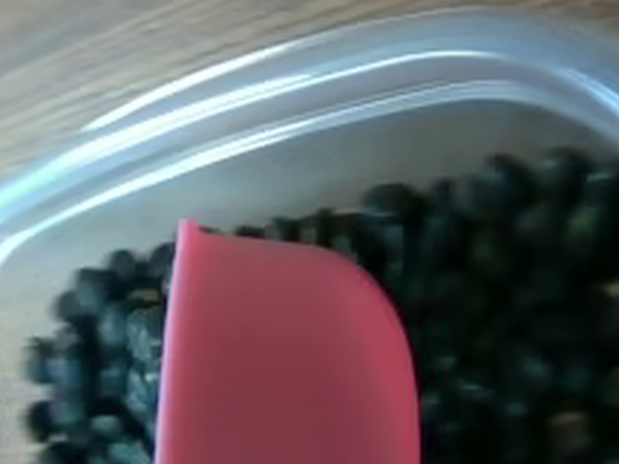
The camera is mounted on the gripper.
**Tell me the distance between the pink scoop at (280,453) and point (323,410). Report lengths in inches.**
Approximately 0.3in.

**The pink scoop at (280,453) — depth (inches)?**
It's about 4.8in away.

**how far away is point (459,338) from the camera in this shot
Report lengths in inches.**
6.2in, roughly.

**Would point (151,171) be farther from the viewpoint than point (332,416)?**
yes

**What's the range from the camera to point (364,353) (inches)?**
I'd estimate 5.2in.

**Checking: how far is point (323,410) from my camera right now (inches)?**
I'd say 4.9in.

